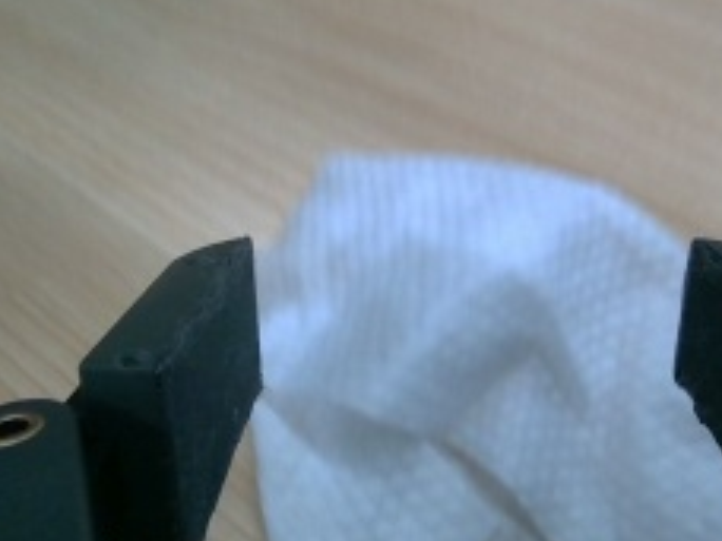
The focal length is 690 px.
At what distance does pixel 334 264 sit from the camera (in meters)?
0.154

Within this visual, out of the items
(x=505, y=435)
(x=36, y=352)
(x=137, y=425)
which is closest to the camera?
(x=137, y=425)

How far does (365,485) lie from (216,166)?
8.7cm

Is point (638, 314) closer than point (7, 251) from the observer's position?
Yes

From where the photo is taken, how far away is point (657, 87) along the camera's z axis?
17.5 centimetres

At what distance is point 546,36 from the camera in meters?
0.188

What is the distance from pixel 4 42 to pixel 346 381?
147 millimetres

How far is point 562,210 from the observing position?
0.500ft

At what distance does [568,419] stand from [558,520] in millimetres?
18

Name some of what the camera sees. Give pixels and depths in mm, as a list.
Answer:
- wipe [473,371]: 134 mm

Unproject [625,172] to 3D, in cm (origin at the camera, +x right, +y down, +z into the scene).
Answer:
(6.4, -2.4, 16.2)

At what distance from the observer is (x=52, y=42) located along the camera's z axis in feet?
0.658

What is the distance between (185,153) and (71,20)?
6.7cm

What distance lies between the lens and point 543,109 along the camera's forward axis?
174 mm

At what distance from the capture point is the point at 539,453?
12.6 cm

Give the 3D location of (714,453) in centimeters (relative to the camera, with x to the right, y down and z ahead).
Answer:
(6.5, 3.4, 12.4)

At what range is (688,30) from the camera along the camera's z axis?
0.185 metres

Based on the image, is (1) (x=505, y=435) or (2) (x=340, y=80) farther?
(2) (x=340, y=80)
